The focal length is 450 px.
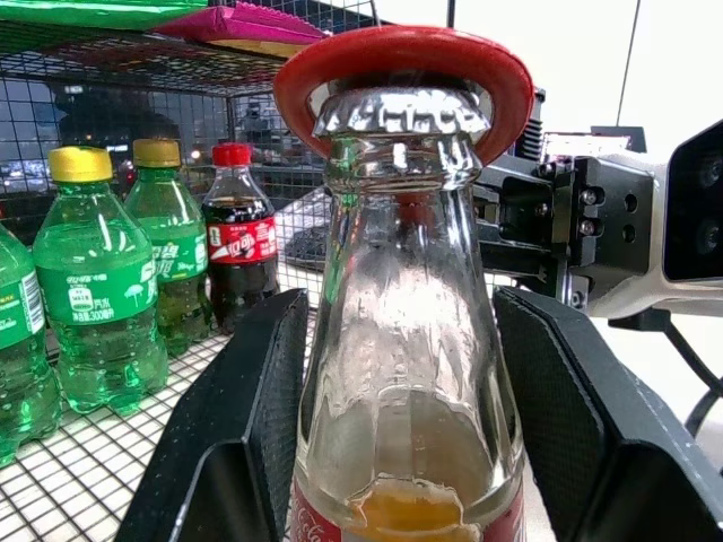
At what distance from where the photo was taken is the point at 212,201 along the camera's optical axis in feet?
1.216

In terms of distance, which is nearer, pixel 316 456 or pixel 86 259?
pixel 316 456

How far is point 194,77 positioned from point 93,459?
0.287 meters

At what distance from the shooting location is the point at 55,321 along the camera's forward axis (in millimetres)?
258

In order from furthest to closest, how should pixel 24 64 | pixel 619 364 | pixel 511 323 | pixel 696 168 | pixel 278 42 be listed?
pixel 24 64 → pixel 278 42 → pixel 696 168 → pixel 511 323 → pixel 619 364

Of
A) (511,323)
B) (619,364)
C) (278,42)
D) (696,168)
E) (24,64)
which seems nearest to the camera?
(619,364)

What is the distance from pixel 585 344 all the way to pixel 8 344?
27.0 centimetres

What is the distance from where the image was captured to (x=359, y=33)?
0.068m

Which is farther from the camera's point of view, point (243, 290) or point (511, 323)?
point (243, 290)

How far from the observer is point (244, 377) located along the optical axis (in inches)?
2.74

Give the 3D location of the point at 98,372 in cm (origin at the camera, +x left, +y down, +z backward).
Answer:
(16.6, 6.2, -27.4)

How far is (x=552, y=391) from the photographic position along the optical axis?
74mm

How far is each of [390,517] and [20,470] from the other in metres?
0.261

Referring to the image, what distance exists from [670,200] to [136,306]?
276 millimetres

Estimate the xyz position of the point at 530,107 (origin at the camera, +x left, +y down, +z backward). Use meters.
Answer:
(-0.029, -0.029, -0.079)

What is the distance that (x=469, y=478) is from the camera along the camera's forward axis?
0.082 m

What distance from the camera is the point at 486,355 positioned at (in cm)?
8.2

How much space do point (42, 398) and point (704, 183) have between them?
0.329 metres

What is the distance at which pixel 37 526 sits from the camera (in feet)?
0.682

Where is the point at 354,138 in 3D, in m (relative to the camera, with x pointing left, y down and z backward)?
(0.002, -0.023, -0.078)

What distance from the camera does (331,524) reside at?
0.280 feet

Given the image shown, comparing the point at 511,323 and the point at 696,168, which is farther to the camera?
the point at 696,168

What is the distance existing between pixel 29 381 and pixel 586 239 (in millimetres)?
291
